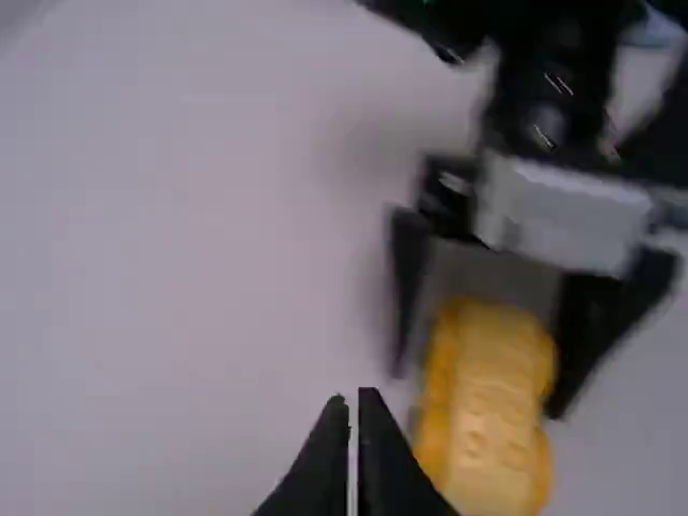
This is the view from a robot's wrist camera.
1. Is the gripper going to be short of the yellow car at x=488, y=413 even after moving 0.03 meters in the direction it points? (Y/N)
Y
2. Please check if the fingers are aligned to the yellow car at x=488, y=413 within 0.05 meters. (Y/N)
N
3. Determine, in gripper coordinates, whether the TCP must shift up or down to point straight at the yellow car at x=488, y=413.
down
